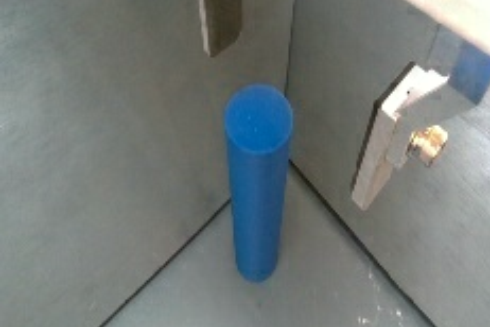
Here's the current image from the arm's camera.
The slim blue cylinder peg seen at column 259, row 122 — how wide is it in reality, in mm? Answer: 35 mm
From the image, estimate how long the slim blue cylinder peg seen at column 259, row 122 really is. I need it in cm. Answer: 14.8 cm
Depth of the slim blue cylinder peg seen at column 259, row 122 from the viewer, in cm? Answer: 19.3 cm
